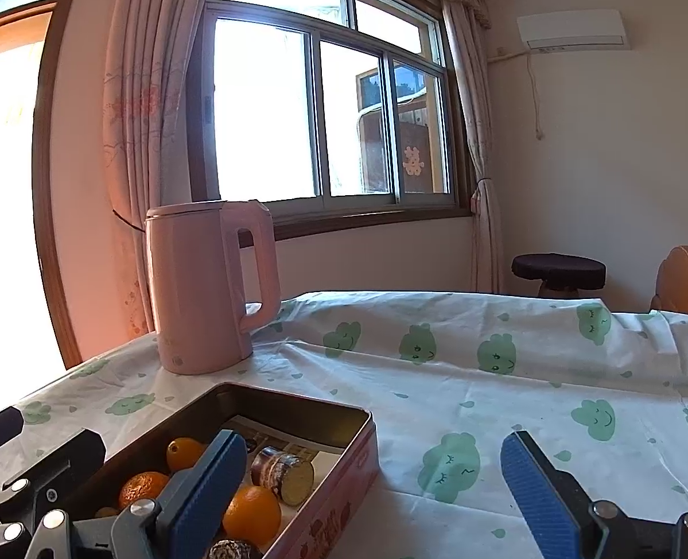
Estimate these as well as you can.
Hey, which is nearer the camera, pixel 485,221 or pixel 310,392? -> pixel 310,392
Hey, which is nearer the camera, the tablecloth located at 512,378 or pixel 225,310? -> tablecloth located at 512,378
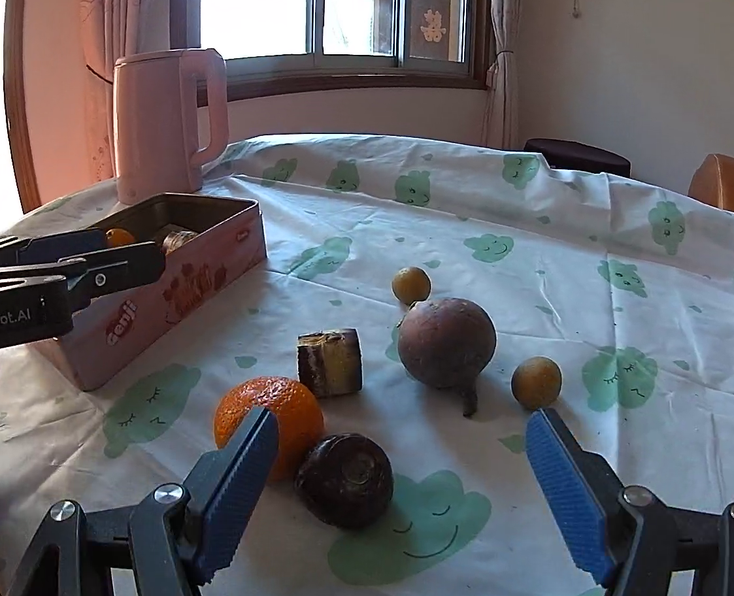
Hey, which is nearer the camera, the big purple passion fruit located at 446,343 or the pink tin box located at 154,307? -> big purple passion fruit
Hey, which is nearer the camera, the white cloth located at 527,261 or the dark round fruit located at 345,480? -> dark round fruit
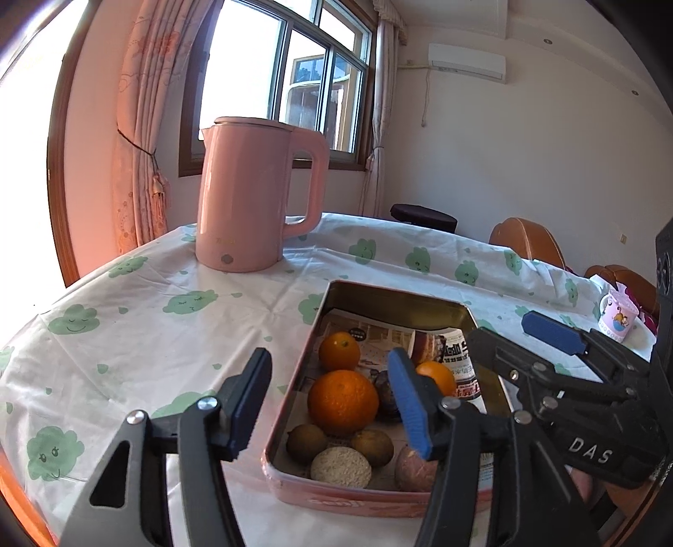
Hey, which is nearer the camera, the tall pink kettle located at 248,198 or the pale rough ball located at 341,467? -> pale rough ball
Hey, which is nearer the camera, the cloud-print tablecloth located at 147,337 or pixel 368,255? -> cloud-print tablecloth located at 147,337
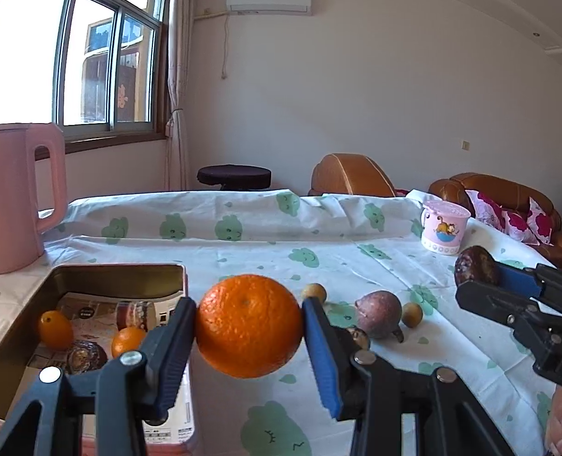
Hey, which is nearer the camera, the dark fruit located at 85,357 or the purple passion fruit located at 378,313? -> dark fruit
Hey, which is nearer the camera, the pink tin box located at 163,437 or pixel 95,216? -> pink tin box located at 163,437
